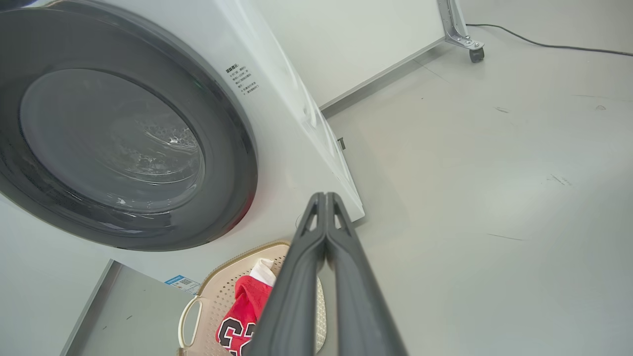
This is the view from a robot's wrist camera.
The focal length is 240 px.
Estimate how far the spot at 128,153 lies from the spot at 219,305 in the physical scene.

About 40.0 centimeters apart.

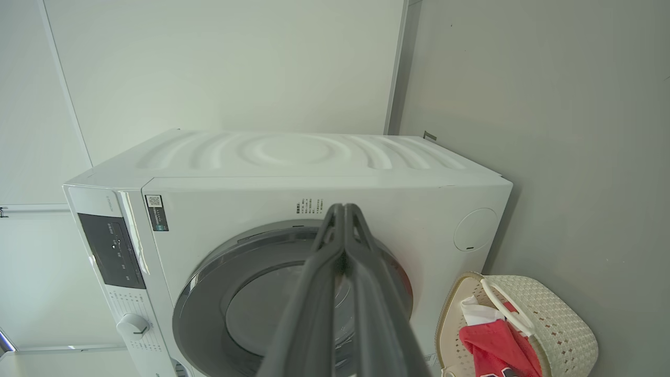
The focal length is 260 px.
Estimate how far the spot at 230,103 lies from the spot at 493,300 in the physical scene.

About 98.5 centimeters apart.

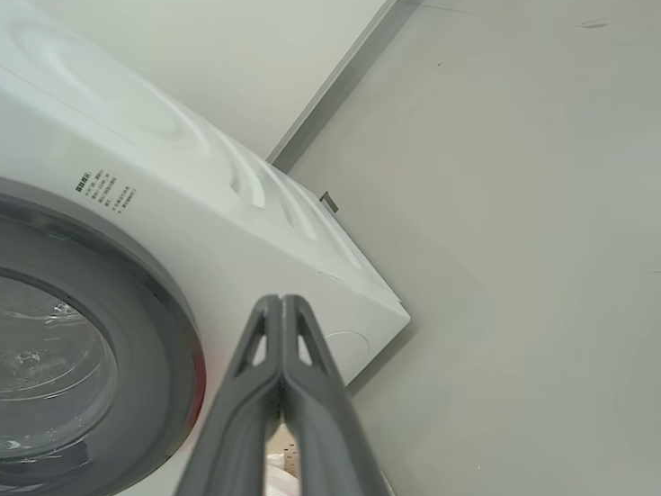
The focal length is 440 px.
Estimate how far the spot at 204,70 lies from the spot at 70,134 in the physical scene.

About 66.6 centimeters apart.

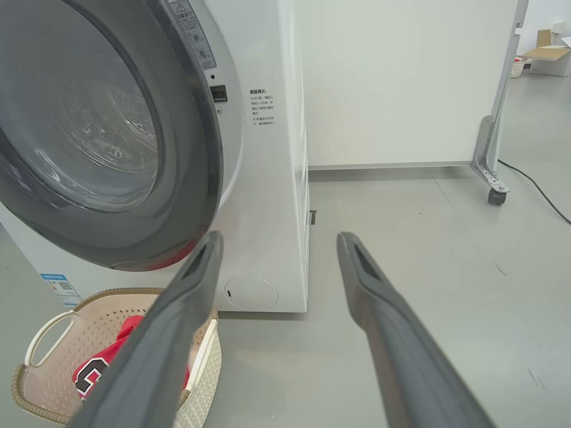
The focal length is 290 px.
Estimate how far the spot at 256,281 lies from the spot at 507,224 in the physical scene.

About 74.3 centimeters apart.

